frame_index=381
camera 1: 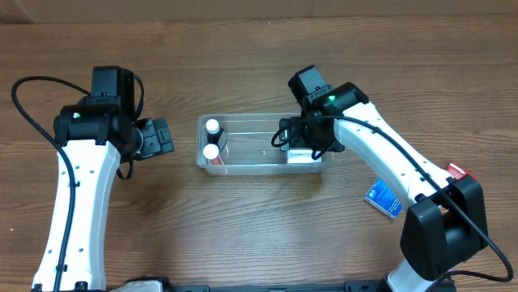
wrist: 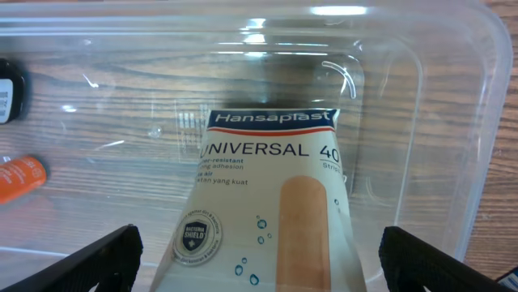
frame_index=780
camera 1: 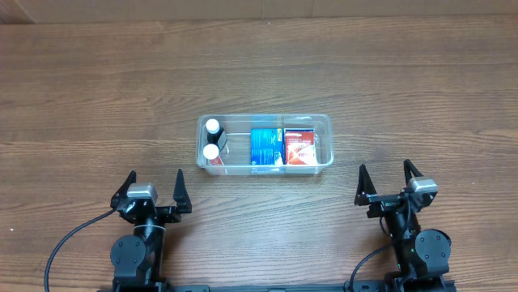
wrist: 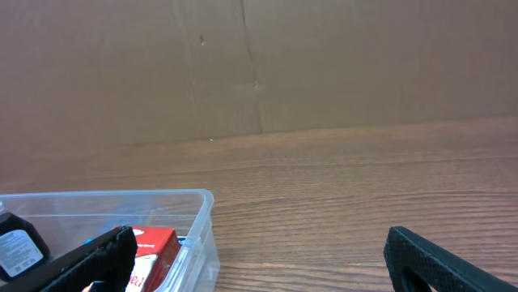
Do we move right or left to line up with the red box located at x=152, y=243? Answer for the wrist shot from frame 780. Left.
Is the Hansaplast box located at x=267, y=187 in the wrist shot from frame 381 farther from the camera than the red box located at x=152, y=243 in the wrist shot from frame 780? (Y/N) N.
